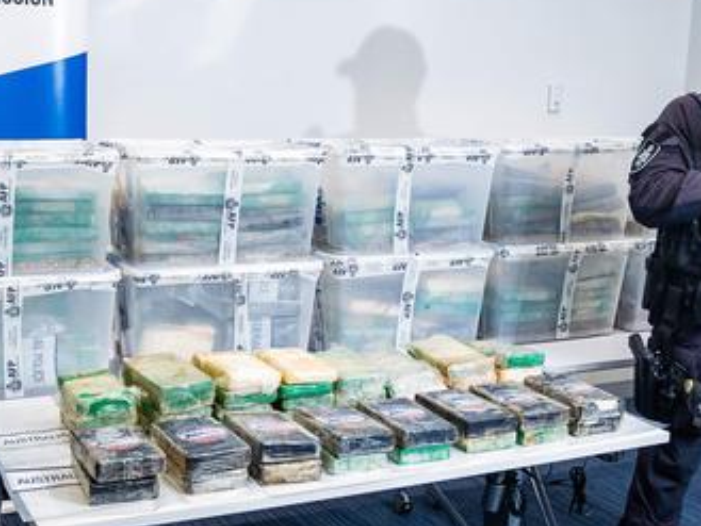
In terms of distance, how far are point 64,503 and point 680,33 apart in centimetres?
400

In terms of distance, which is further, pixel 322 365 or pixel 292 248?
pixel 292 248

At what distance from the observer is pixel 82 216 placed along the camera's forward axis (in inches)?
107

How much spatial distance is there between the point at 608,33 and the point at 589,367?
6.85 ft

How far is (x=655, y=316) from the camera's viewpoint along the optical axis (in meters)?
3.00

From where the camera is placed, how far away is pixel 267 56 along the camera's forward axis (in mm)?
3845

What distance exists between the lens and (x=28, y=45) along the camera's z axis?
9.95 ft

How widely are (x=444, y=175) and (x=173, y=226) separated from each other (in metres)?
0.89

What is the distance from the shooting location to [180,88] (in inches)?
145

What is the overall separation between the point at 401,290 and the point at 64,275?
3.37ft

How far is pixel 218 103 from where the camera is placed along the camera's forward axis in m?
3.78

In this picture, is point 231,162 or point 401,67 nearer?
point 231,162

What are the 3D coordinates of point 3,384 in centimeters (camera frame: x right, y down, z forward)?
(-96, 33, 272)

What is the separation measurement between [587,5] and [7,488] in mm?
3549

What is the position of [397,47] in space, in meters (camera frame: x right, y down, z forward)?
(0.18, -0.86, 4.14)

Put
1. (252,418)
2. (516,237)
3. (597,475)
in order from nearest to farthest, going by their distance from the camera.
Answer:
(252,418) < (516,237) < (597,475)

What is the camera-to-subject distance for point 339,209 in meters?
3.07

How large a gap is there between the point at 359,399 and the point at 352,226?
77cm

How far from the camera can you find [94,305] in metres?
2.78

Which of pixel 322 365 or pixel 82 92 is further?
pixel 82 92

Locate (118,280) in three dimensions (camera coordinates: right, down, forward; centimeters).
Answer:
(-64, 5, 276)

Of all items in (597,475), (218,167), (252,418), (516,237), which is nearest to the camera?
(252,418)

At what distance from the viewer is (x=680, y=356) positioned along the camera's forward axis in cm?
286
